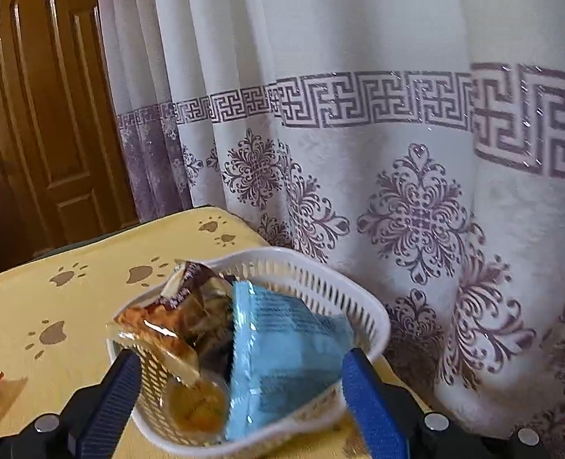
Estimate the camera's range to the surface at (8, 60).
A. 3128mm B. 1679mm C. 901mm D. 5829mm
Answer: C
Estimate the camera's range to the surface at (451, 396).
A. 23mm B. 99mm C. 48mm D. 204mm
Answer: D
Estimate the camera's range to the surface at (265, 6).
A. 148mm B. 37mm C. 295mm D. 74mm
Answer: C
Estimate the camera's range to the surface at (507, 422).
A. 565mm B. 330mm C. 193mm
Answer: C
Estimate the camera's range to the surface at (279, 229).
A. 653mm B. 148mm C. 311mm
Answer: A
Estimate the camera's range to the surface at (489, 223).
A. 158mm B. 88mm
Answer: A
